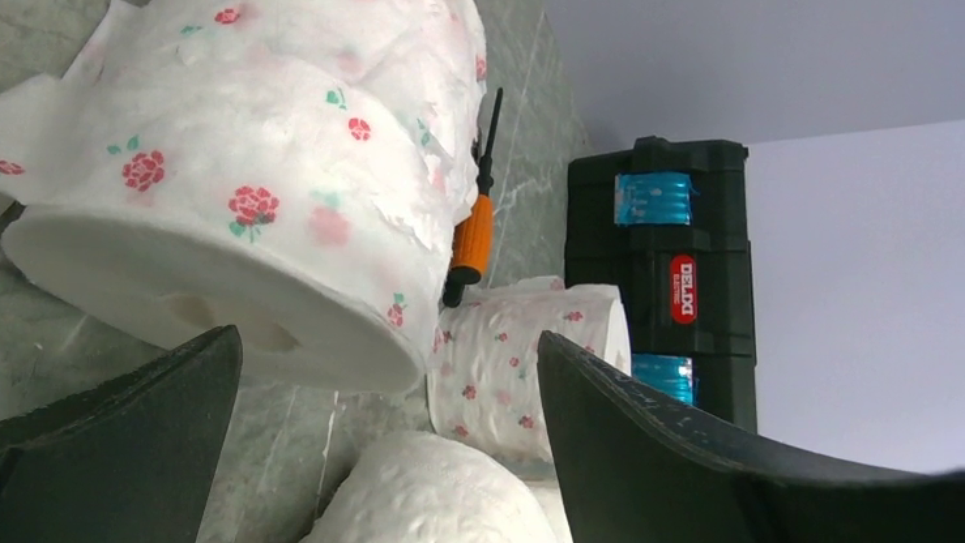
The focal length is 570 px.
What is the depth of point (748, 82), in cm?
73.4
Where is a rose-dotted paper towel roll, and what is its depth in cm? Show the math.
Pixel: (482, 376)
Endpoints: (528, 281), (528, 458)
Span in the image = 458 − 281 = 177 px
Real span ≈ 11.8 cm
Distance = focal length × real span ÷ span in the image = 570 × 11.8 ÷ 177 = 38.0 cm
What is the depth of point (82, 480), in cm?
7.8
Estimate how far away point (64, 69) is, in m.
0.169
